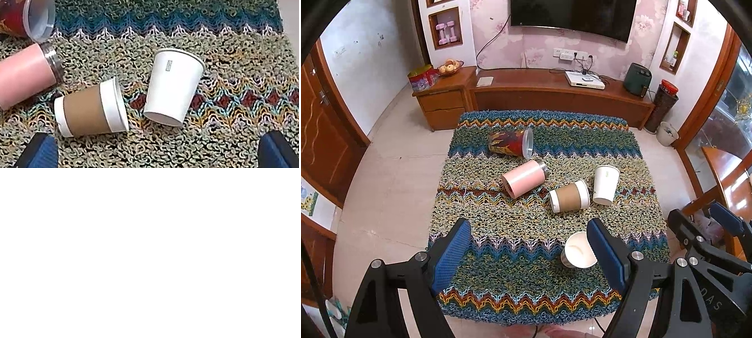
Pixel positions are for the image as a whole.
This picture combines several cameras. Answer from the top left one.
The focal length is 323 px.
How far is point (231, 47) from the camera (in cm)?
50.6
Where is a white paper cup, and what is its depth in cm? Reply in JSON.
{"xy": [172, 85], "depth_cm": 39.6}
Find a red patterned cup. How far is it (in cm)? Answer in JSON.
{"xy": [19, 12], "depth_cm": 44.2}
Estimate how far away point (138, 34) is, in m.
0.516
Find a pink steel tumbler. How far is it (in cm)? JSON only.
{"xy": [21, 74], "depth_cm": 39.7}
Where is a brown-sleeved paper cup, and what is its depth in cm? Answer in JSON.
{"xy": [92, 108], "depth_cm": 37.1}
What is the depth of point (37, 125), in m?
0.414
